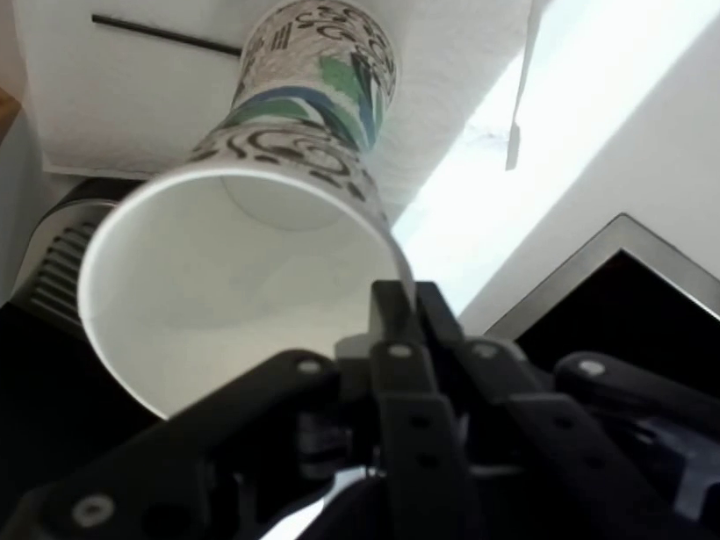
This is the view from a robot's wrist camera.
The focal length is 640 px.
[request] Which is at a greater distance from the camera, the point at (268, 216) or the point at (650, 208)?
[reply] point at (650, 208)
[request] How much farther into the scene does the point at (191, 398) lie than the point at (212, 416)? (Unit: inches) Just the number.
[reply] 3.5
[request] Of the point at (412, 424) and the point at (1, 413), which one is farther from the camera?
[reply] point at (1, 413)
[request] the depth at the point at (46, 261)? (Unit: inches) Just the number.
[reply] 15.3
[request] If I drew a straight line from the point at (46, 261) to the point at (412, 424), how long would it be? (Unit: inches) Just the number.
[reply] 14.0
